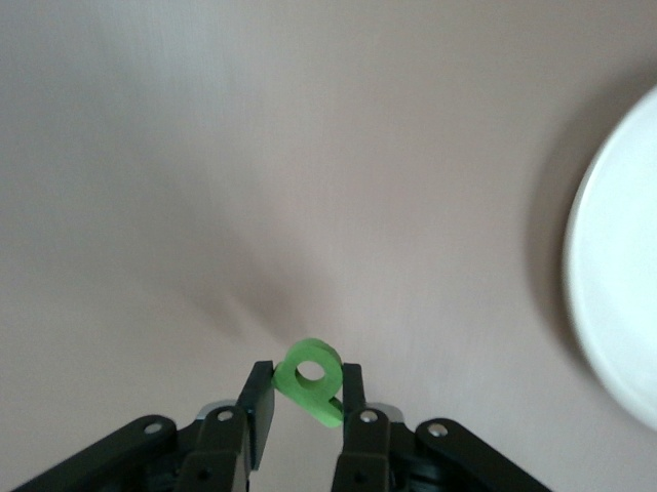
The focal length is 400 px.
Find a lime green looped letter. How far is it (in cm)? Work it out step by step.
Location: (313, 395)
Opposite edges: (301, 405), (338, 355)
Size in pixels = sqrt((338 - 301)**2 + (405 - 355)**2) = 62 px
Actual size ~ 2.4 cm
Depth = focal length * actual size / size in pixels = 400 * 2.4 / 62 = 15.5 cm
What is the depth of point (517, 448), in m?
0.221
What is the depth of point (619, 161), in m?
0.201
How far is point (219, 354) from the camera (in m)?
0.200
